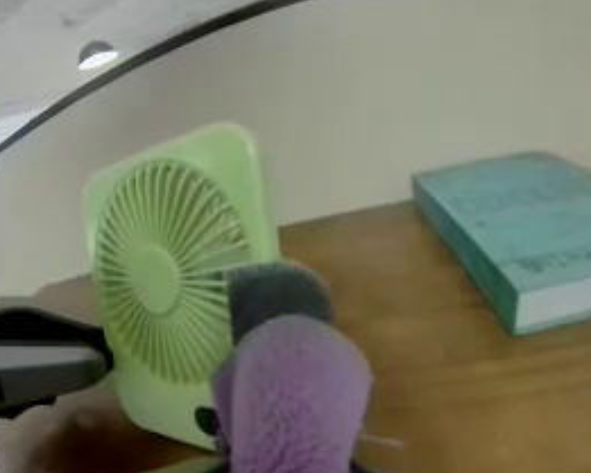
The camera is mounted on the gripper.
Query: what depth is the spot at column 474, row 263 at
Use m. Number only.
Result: 0.231
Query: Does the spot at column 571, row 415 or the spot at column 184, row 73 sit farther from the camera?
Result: spot at column 184, row 73
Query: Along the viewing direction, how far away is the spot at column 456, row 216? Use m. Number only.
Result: 0.267
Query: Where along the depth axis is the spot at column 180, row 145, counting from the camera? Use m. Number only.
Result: 0.152
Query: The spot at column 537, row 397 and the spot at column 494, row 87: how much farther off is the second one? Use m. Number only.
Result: 0.214
